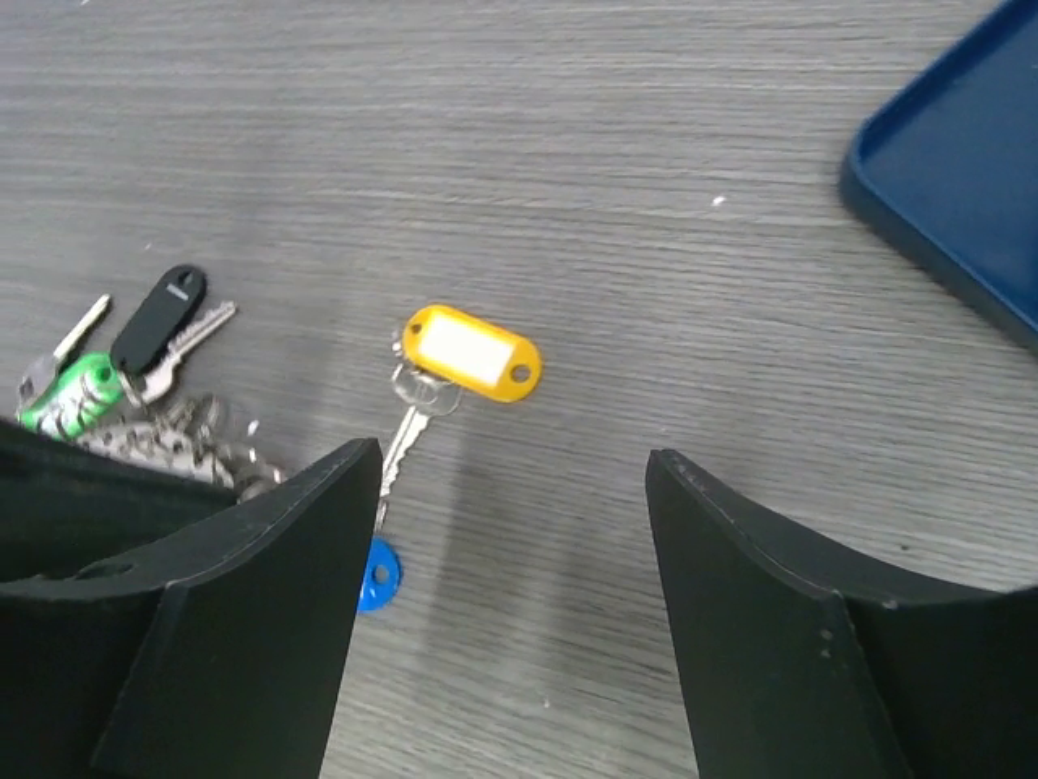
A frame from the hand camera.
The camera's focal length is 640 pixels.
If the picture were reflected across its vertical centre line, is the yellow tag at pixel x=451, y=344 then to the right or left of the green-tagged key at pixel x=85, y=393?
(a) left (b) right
a
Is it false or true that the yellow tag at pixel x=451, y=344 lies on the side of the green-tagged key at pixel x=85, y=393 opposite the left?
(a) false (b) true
b
